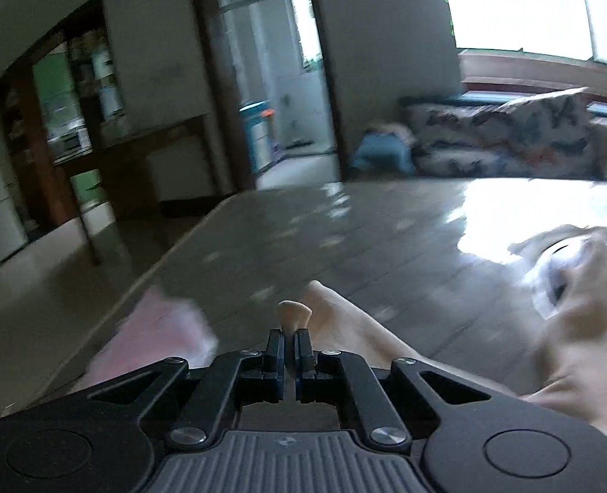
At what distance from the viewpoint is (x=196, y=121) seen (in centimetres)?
213.1

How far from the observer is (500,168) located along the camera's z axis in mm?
1427

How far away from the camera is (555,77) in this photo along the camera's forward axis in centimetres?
183.0

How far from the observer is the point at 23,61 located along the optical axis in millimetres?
2353

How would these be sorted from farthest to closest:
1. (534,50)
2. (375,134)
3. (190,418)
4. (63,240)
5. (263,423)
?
(63,240) > (534,50) > (375,134) > (263,423) > (190,418)

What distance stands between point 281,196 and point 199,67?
75.62 inches

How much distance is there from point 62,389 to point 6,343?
2.007m

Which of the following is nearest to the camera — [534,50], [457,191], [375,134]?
[457,191]

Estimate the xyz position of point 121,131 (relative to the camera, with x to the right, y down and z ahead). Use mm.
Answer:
(-1245, -800, 2033)

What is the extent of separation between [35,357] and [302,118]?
3.781 metres

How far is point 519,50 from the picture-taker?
6.384ft

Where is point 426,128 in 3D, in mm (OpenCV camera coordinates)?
(638, -605, 1619)

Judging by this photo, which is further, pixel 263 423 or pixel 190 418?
pixel 263 423

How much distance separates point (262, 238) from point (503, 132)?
1.594 m

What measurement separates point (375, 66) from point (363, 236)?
172.8cm

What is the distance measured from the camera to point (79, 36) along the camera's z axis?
2.071 m

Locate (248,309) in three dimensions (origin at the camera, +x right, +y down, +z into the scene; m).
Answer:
(-0.053, 0.061, 0.326)

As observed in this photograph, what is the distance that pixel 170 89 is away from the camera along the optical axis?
213.3cm

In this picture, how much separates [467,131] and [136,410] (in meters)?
1.830

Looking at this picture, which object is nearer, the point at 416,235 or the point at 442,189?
the point at 416,235

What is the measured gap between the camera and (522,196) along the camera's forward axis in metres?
0.458

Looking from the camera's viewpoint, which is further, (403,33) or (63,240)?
(63,240)

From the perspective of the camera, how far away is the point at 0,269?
2512mm
